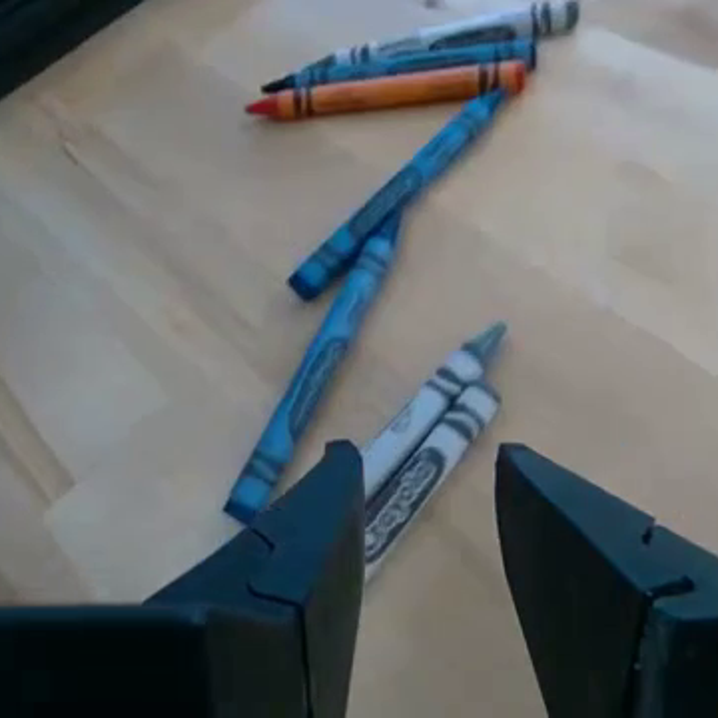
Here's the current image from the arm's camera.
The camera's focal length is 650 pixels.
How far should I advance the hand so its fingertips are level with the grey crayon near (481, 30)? 14.2 cm
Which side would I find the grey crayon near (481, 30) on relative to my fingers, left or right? right
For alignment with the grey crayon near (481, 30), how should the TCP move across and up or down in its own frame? right 2.4 cm, up 8.2 cm
